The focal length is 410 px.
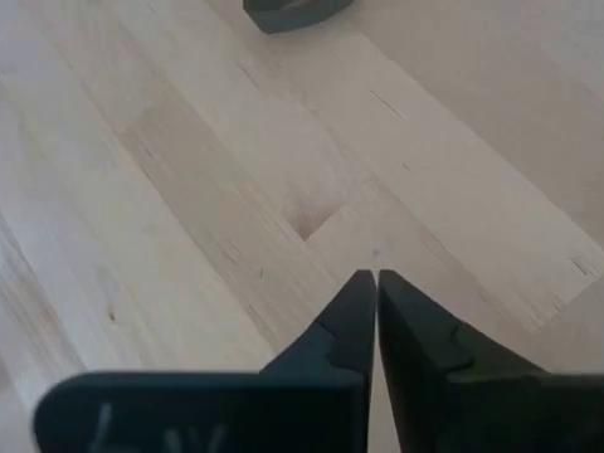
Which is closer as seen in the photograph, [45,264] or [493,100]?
[493,100]

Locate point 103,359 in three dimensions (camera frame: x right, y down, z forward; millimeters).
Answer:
(-109, 73, 235)

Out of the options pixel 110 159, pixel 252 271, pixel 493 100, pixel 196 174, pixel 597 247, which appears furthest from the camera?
pixel 110 159

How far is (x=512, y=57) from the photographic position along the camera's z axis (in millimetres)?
182

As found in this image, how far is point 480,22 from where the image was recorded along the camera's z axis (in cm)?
19.0

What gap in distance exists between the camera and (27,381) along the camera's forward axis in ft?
0.82

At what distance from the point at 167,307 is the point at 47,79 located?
184 mm

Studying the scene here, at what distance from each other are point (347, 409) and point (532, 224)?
6.47 inches

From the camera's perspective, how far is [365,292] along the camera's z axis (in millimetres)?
87

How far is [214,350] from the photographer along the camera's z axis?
212mm

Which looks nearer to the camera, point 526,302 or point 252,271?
point 526,302

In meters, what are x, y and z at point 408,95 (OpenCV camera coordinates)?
(0.052, -0.065, 0.197)

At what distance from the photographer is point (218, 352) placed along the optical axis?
21.1 cm

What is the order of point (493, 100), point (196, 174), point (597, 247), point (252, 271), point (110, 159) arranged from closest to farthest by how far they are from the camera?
point (597, 247) → point (493, 100) → point (252, 271) → point (196, 174) → point (110, 159)

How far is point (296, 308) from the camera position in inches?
7.86

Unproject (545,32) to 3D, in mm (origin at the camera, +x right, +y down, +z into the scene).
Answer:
(112, -90, 178)

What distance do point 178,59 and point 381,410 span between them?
22.4 centimetres

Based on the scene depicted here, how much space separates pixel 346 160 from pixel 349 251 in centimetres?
4.5

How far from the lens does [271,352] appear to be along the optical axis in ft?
0.66

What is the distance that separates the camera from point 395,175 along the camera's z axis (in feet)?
0.63

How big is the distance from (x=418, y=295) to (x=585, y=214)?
121 mm

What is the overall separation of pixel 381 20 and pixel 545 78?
0.09m

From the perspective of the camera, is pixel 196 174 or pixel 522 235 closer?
pixel 522 235
